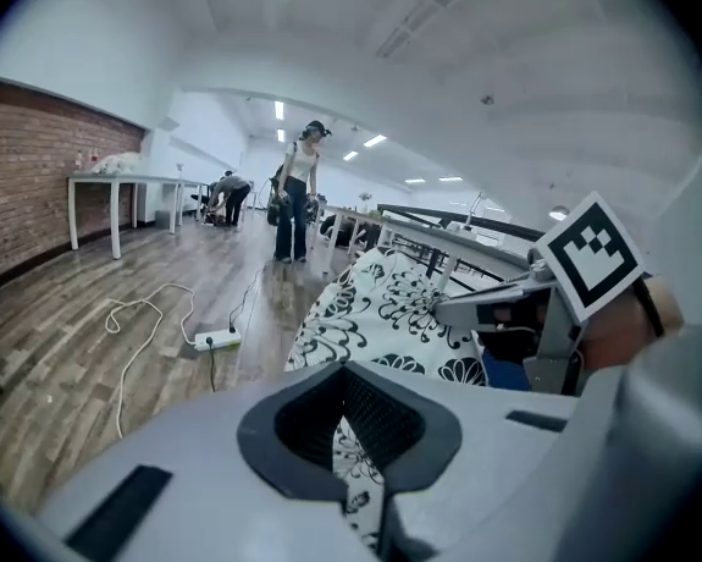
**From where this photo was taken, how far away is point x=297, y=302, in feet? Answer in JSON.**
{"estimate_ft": 4.5}

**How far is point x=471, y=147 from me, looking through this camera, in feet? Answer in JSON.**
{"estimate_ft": 9.5}

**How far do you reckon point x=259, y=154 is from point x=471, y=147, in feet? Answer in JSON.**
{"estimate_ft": 19.8}

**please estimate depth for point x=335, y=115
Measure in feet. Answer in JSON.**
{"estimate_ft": 7.2}

